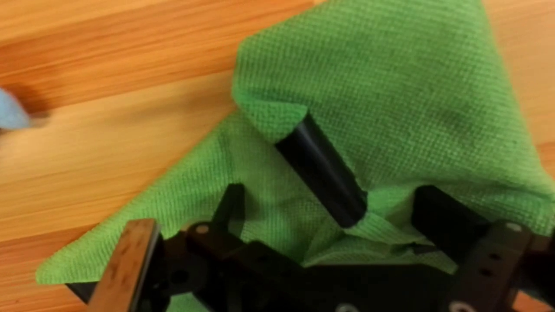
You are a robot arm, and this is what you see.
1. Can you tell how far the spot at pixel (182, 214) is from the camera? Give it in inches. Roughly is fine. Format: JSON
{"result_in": 6}
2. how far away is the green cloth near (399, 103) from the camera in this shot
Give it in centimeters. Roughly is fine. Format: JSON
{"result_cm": 13}
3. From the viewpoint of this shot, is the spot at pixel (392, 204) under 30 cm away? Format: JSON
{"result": true}
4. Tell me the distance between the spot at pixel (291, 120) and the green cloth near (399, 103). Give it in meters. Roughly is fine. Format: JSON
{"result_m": 0.05}
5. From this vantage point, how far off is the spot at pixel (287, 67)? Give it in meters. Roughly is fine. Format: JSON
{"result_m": 0.13}
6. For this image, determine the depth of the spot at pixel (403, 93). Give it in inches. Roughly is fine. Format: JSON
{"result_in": 5}
